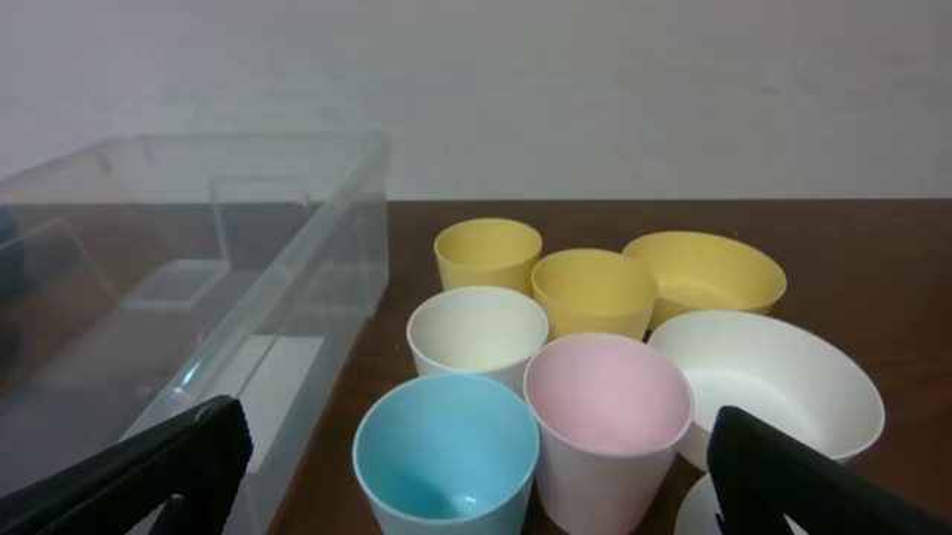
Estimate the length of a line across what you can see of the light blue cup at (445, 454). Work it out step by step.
Physical size ~ 7.5 cm
Endpoints: (353, 454), (537, 454)
Apparent size = 537 - 353 = 184 px
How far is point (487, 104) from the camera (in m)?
0.561
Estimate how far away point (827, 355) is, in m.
0.288
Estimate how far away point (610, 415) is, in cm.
26.3
